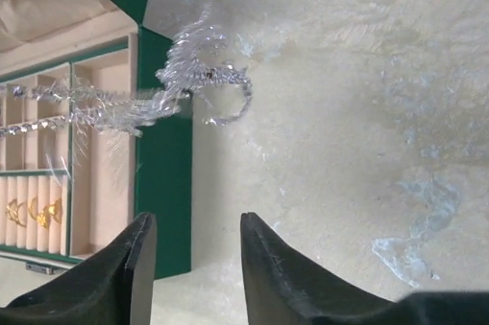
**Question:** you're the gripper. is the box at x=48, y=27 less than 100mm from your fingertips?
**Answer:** No.

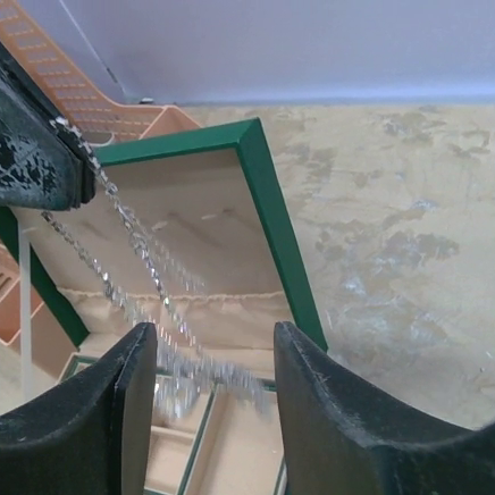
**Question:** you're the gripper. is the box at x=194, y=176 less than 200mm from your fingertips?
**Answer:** Yes.

